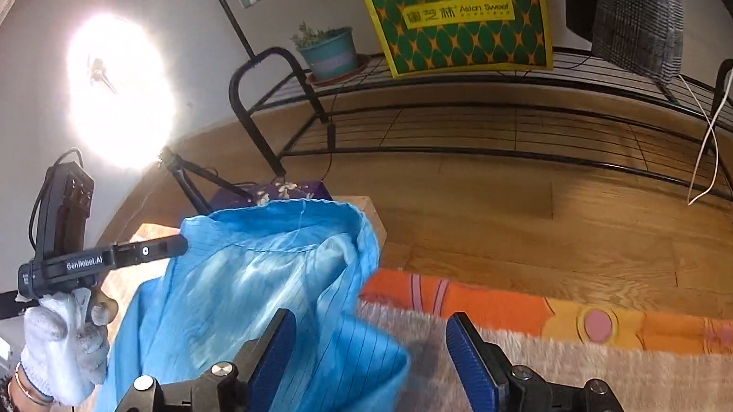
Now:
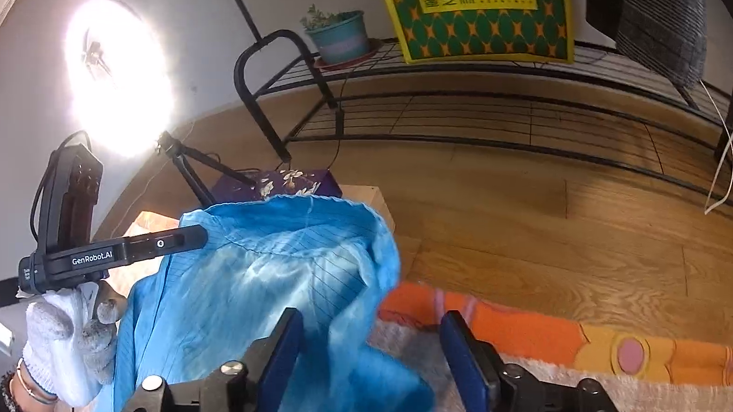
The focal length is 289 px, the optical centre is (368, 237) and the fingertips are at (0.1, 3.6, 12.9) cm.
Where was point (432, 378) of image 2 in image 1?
[409, 345]
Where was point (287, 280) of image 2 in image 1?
[283, 271]
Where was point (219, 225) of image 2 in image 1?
[221, 229]
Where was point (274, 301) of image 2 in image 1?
[272, 290]
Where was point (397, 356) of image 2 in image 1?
[378, 325]
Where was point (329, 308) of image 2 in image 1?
[319, 288]
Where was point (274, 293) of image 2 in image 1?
[272, 283]
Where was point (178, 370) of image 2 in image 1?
[183, 359]
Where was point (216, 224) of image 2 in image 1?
[218, 228]
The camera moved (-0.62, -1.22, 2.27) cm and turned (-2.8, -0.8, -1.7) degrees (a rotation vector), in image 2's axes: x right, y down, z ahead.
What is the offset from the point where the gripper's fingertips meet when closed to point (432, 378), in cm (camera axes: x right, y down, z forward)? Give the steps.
In image 1: (409, 345)
Lens distortion: too large to triangulate
Depth by eye ≈ 11.1 cm
Right of the camera ≈ 2.7 cm
Down from the camera ≈ 6.0 cm
Offset = (right, down, depth) - fingertips = (2.7, 6.0, 11.1) - (0.1, 3.6, 12.9) = (2.6, 2.4, -1.8) cm
Between the fingers? no
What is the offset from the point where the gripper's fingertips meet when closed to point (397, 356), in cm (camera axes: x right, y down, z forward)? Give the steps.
In image 1: (378, 325)
Lens distortion: too large to triangulate
Depth by eye ≈ 12.2 cm
Right of the camera ≈ 1.3 cm
Down from the camera ≈ 5.3 cm
Offset = (right, down, depth) - fingertips = (1.3, 5.3, 12.2) - (0.1, 3.6, 12.9) = (1.2, 1.7, -0.7) cm
Between the fingers? maybe
